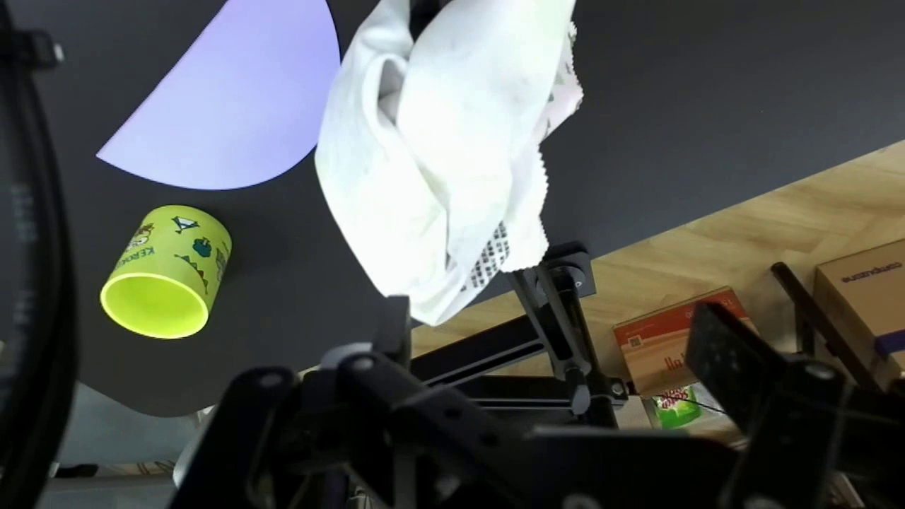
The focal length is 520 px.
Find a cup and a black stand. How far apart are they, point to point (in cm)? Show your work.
Cup: at (158, 292), depth ≈ 49.7 cm
Black stand: at (548, 331), depth ≈ 33.3 cm
Gap across the image ≈ 34.4 cm
Depth gap = 49.7 - 33.3 = 16.4 cm
Distance = sqrt(gap across the image^2 + depth gap^2) = sqrt(34.4^2 + 16.4^2) = 38.1 cm
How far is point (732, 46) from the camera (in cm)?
43.8
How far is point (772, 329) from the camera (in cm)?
200.2
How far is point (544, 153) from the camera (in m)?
0.497
